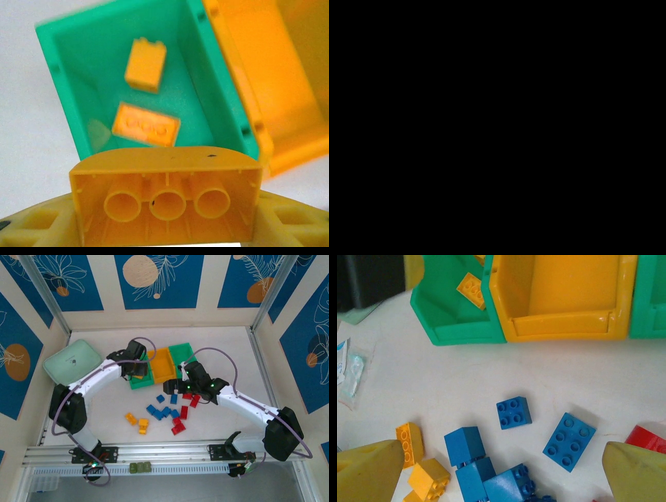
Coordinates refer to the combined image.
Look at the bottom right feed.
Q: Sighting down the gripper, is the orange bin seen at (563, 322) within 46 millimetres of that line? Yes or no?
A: no
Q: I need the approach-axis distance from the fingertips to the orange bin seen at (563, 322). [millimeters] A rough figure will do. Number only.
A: 129
